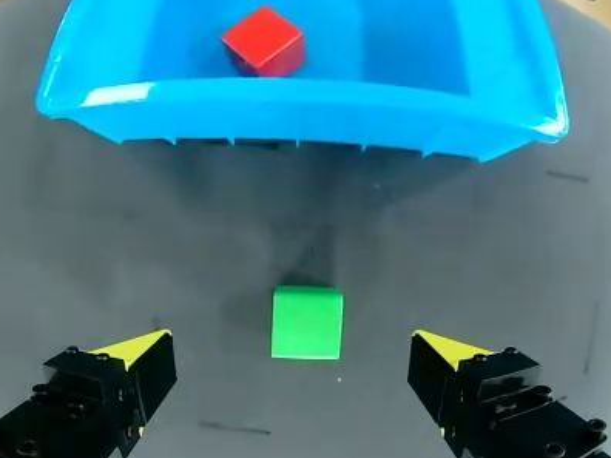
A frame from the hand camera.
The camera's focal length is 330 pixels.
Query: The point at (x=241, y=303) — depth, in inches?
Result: 6.5 in.
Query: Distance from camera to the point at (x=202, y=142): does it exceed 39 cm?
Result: No.
